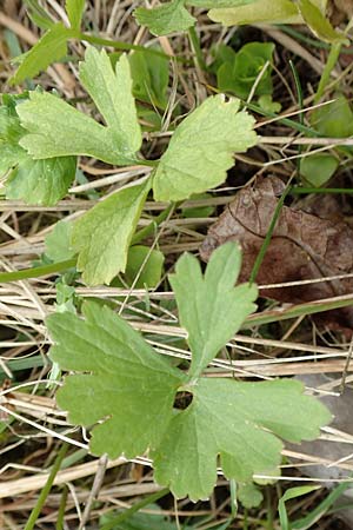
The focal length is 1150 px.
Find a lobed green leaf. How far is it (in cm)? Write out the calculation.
Location: (211, 302)
Edges: (198, 376), (220, 246)
Apparent span = √((220 - 198)² + (376 - 246)²) = 132 px
True span ≈ 2.4 cm
Depth = focal length × true span / apparent span = 1150 × 2.4 / 132 = 20.9 cm
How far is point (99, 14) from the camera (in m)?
0.29
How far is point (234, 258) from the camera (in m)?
0.21
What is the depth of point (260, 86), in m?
0.27
